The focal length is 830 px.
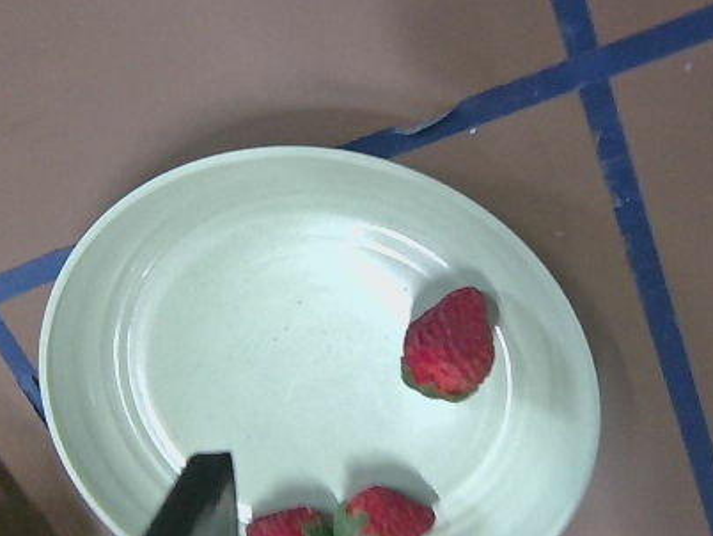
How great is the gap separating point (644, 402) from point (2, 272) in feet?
0.787

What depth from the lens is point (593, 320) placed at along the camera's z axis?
0.935 feet

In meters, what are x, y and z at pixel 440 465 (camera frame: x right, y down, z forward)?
(0.032, 0.075, 0.314)

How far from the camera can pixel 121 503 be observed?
32.7 centimetres

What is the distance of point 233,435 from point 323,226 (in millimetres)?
98

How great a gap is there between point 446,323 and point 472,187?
0.046 meters

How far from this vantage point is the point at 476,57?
0.254m

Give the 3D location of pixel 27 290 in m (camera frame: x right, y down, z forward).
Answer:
(-0.121, 0.008, 0.317)

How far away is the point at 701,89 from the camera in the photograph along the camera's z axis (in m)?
0.247

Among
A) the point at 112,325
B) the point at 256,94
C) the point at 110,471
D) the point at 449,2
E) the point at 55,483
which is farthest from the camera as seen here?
the point at 55,483

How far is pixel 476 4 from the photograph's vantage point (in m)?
0.247

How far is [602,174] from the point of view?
26.3cm

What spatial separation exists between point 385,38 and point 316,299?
0.093 meters

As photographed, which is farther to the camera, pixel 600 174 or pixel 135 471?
pixel 135 471

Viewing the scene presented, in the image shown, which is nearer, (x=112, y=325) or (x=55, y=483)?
(x=112, y=325)

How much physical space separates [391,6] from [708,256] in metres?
0.132

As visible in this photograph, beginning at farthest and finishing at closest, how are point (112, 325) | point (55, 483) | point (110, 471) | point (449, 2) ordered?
point (55, 483) → point (110, 471) → point (112, 325) → point (449, 2)

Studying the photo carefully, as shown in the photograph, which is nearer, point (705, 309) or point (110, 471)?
point (705, 309)

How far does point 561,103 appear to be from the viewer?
0.256m

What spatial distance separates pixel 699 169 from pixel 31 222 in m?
0.230

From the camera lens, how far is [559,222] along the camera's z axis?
0.892ft

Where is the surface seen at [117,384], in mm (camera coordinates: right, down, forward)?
(-88, 43, 315)

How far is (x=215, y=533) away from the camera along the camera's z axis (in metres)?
0.133
